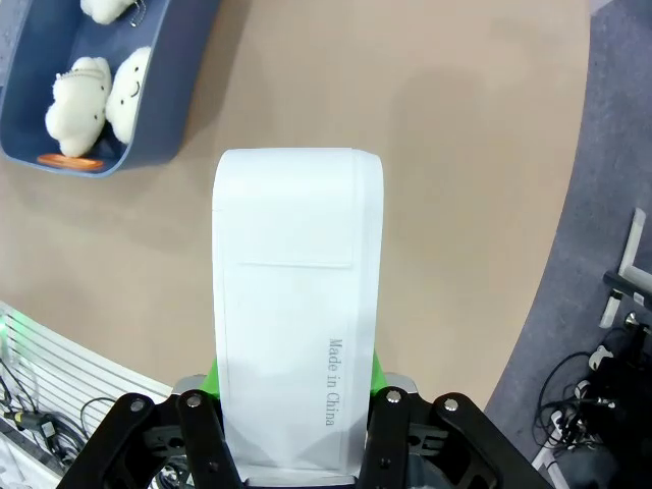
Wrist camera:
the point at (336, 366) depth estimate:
0.097 metres
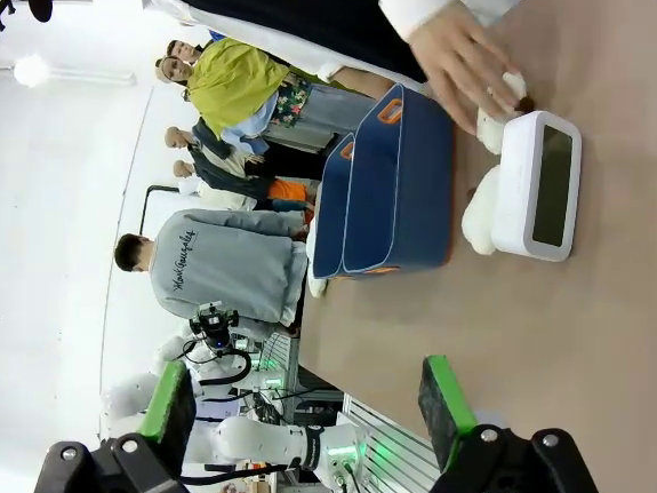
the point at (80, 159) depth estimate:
4.529 metres
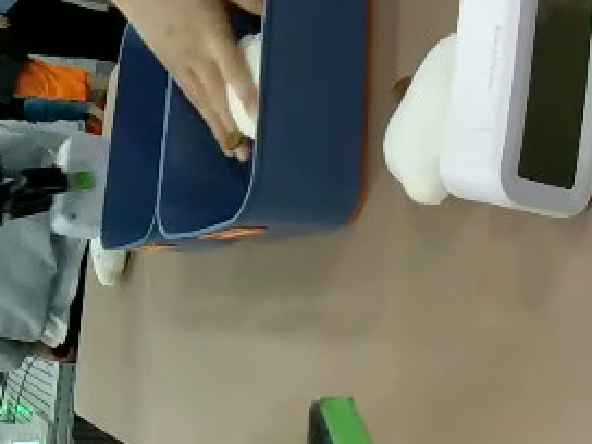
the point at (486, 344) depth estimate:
0.455 metres
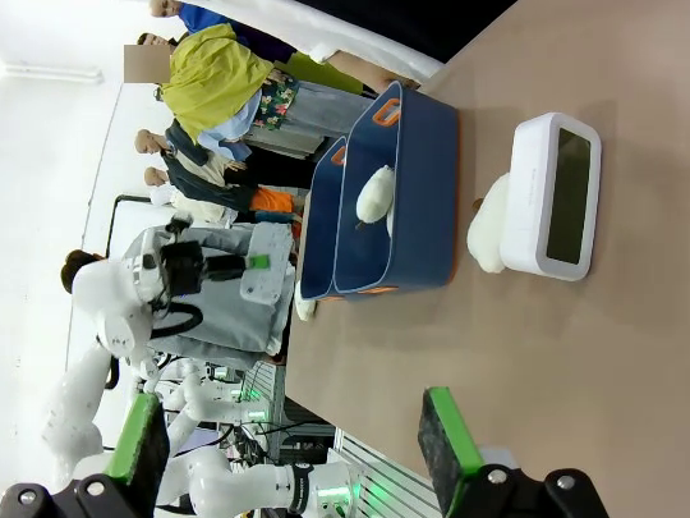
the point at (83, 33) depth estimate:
4.037 metres
